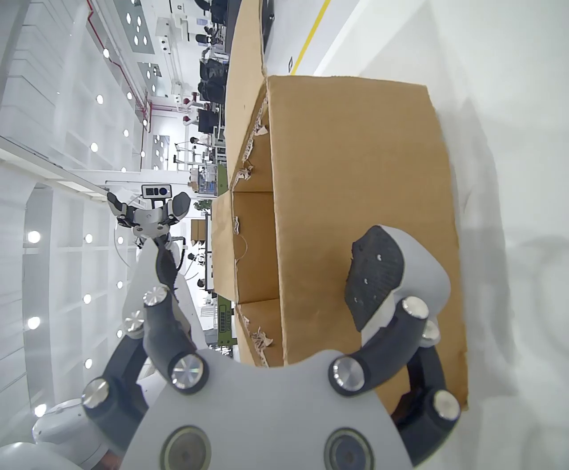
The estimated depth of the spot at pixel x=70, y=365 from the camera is 3.93 m.
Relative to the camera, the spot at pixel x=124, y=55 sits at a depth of 5.09 m.
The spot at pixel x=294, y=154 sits 0.13 m from the camera.
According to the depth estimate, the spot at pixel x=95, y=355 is 4.64 m from the camera.
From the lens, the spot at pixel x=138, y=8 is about 4.24 m away.
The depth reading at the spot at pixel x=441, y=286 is 0.07 m.
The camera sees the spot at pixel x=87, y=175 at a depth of 4.77 m.
